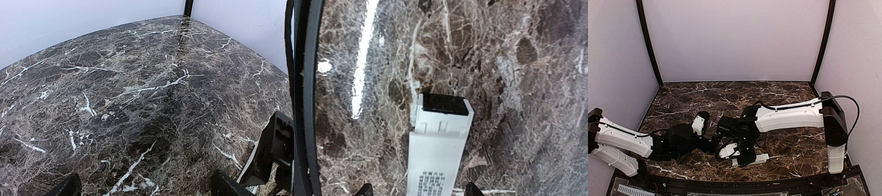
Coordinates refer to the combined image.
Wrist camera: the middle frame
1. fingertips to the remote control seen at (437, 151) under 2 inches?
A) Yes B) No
A)
